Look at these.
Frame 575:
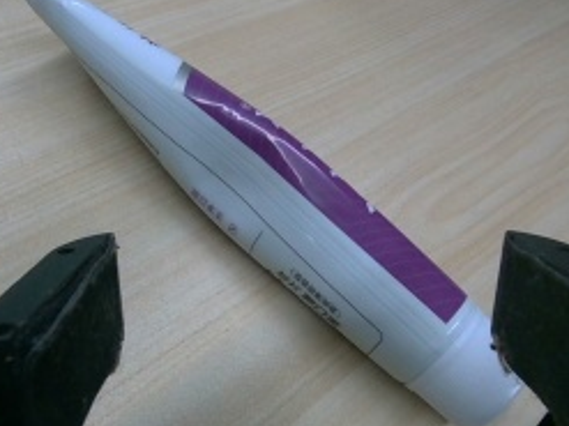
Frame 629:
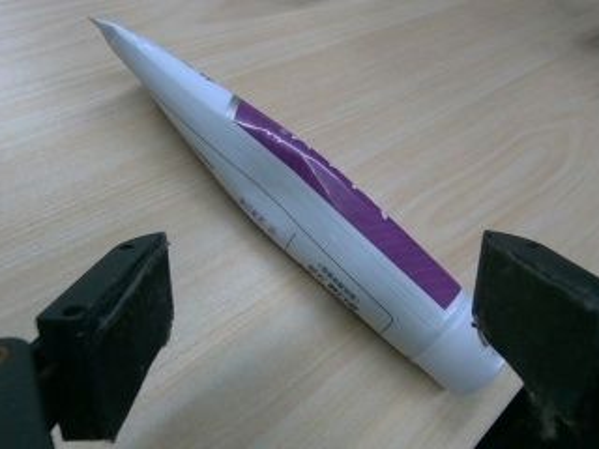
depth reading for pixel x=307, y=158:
14.2 centimetres
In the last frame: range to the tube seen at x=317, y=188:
13.9 centimetres
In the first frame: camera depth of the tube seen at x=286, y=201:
13.8 centimetres
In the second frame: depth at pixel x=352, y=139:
20.5 centimetres
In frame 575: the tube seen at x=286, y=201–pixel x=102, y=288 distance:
6.4 centimetres
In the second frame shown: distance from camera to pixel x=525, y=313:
7.9 centimetres
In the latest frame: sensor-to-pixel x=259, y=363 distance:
13.4 centimetres
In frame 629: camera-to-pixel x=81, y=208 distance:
15.3 centimetres
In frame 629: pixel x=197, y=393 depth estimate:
12.5 centimetres
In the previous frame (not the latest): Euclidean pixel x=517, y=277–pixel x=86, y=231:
12.0 centimetres
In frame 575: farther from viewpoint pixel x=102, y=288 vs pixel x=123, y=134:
pixel x=123, y=134
